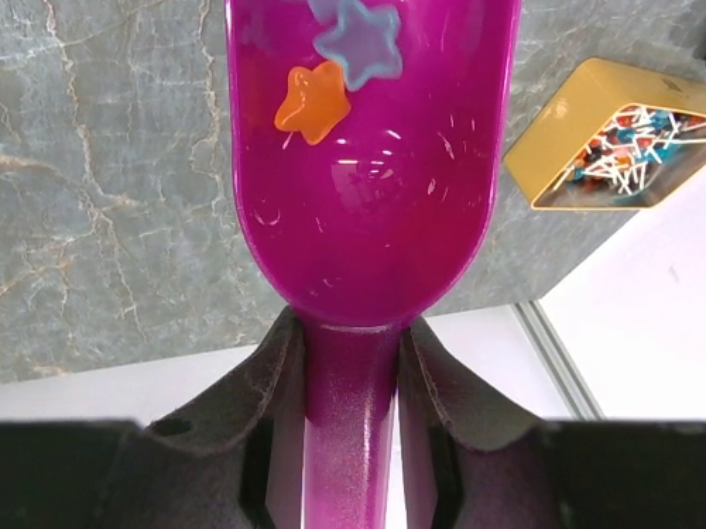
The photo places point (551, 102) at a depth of 41.8 cm.
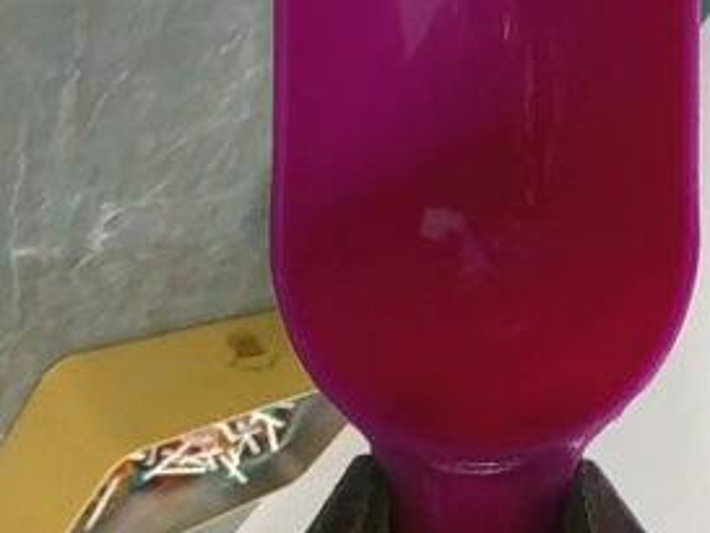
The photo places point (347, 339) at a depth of 11.4 cm.
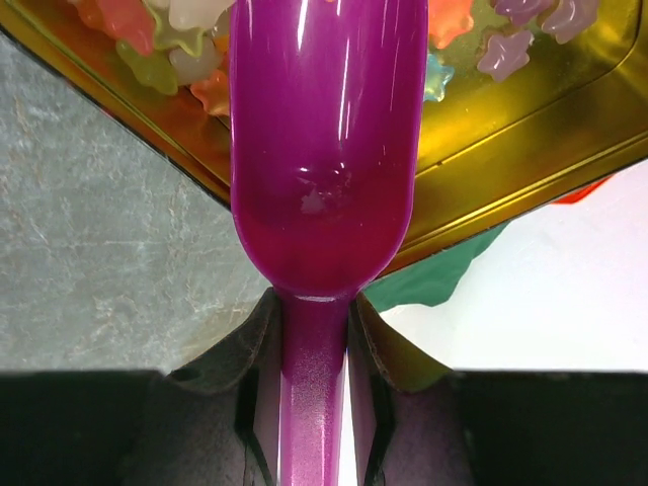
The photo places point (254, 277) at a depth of 34.7 cm.
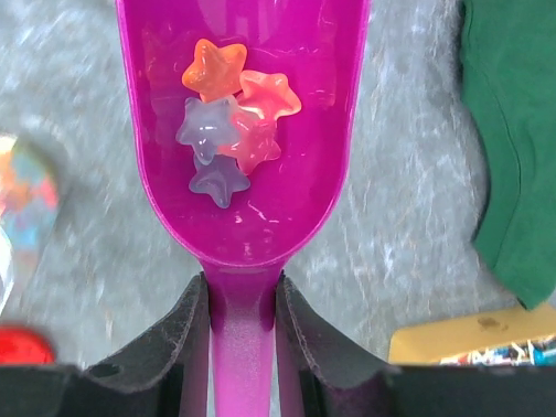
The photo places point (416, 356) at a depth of 37.3 cm.
